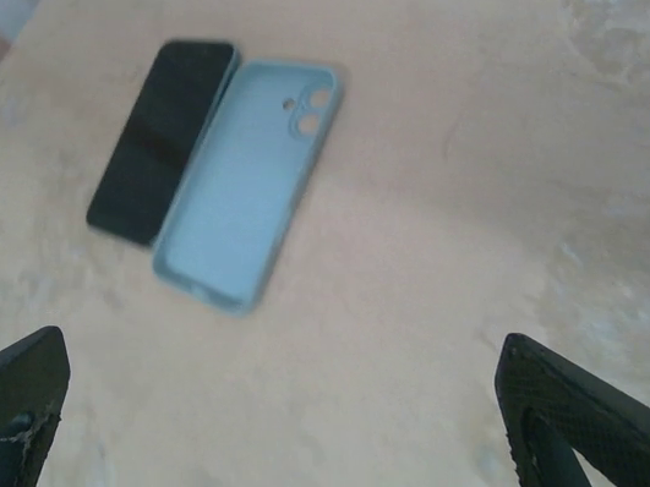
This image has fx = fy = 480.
[request] Guess how far the black phone at (163, 138) is from the lens.
[reply] ~31.9 centimeters.
[request] Looking at this picture, how long is the black phone at (163, 138)?
[reply] ~14.4 centimeters.
